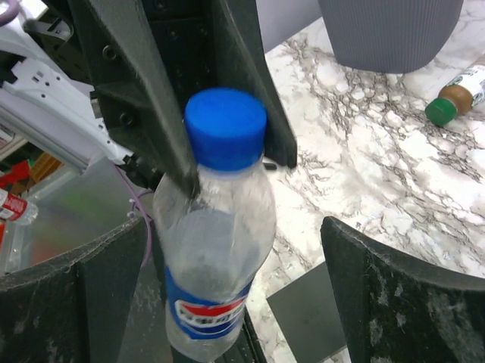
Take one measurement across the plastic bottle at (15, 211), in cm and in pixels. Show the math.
Physical size: about 6.8 cm
Endpoints: (12, 222), (20, 197)
Size in the image = sqrt((20 - 12)^2 + (222 - 197)^2) = 26 px
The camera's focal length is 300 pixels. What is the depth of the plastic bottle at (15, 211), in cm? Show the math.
Distance from the camera = focal length * physical size / size in the image = 300 * 6.8 / 26 = 78.5 cm
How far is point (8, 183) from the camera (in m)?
1.897
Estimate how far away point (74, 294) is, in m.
0.087
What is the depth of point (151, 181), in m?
0.565
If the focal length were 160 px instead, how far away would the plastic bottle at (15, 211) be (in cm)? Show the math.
Distance from the camera = focal length * physical size / size in the image = 160 * 6.8 / 26 = 41.8 cm
